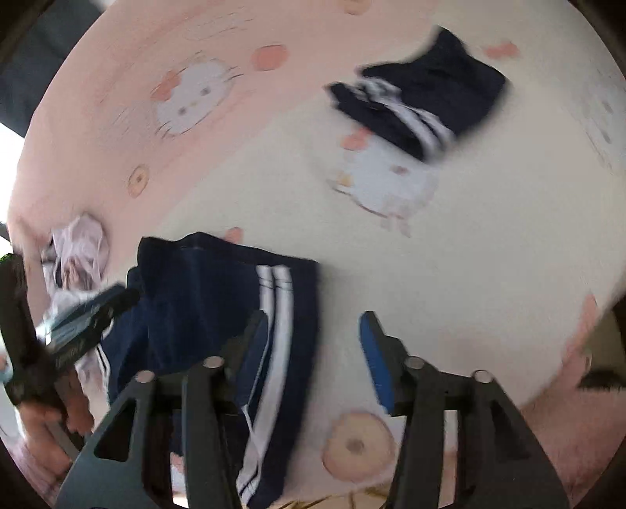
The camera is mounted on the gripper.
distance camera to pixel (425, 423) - 2 in.
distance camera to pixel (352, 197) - 7 in.
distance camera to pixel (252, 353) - 3 in.
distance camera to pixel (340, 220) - 7 in.
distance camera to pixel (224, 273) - 7 in.
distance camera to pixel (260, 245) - 8 in.
